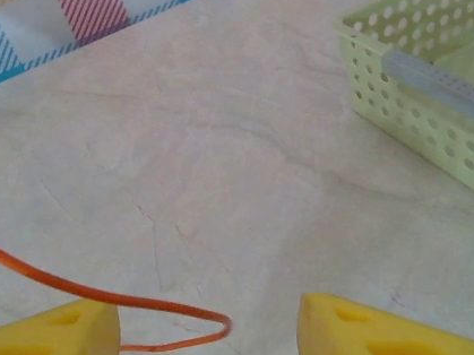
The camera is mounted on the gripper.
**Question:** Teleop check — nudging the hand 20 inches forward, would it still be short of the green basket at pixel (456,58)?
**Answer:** no

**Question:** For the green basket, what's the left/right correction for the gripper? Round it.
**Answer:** right 9 inches

